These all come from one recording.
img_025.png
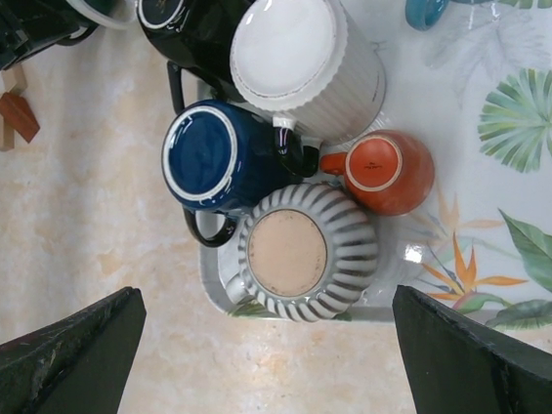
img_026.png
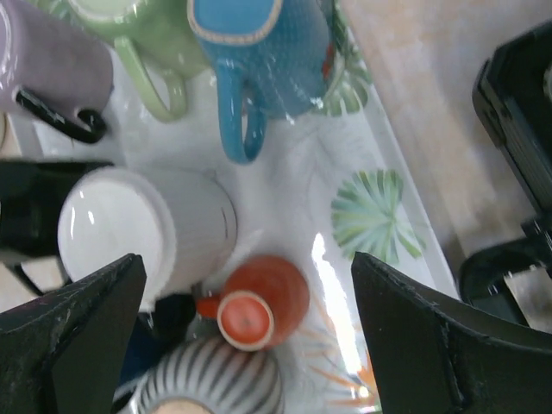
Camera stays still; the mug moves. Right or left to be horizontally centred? Right.
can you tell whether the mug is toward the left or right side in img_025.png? Right.
